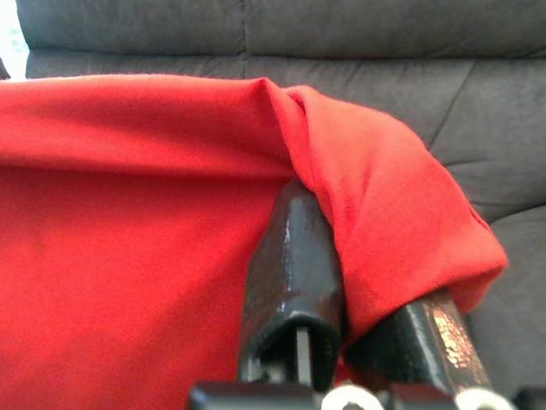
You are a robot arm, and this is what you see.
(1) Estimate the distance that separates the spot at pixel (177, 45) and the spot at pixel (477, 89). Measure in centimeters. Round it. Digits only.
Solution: 56
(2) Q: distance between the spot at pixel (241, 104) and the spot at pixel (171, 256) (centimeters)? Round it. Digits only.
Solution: 5
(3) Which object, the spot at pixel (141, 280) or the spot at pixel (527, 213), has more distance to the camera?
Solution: spot at pixel (527, 213)
